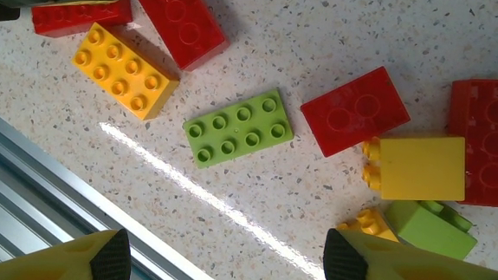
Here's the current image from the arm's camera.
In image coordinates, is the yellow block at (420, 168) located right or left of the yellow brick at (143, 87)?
right
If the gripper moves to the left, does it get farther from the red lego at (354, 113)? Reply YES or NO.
YES
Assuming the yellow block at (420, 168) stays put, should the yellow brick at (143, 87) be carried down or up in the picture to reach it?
down
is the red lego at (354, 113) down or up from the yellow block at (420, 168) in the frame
up
